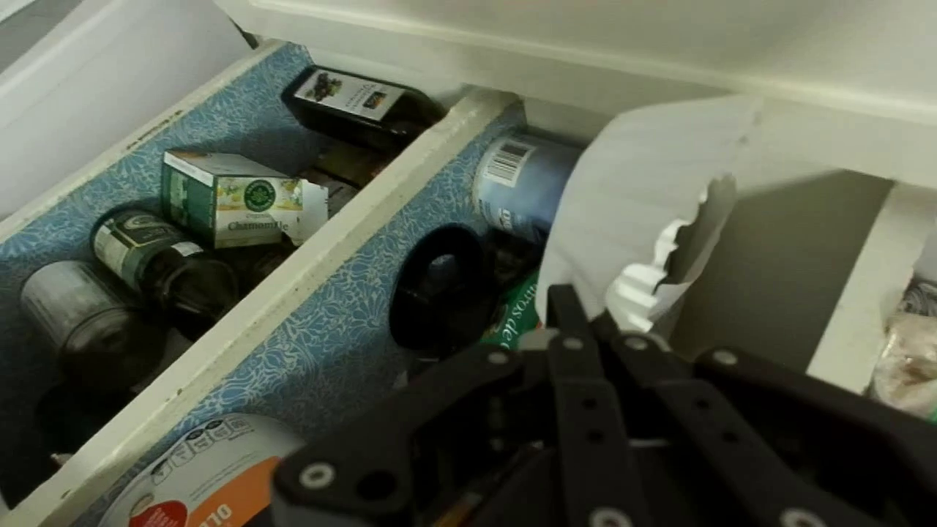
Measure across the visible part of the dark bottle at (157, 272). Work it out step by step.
True size ≈ 5.8 cm
Opposite edges: (140, 292), (189, 238)
Size in the image = √((189 − 140)² + (292 − 238)²) = 73 px
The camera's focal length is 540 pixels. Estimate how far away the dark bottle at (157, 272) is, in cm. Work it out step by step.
Depth = focal length × true size ÷ size in the image = 540 × 5.8 ÷ 73 = 42.9 cm
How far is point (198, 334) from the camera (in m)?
0.424
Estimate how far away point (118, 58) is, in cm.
55.9
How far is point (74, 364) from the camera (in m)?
0.414
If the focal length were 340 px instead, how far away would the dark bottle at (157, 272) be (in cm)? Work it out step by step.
Depth = focal length × true size ÷ size in the image = 340 × 5.8 ÷ 73 = 27.0 cm
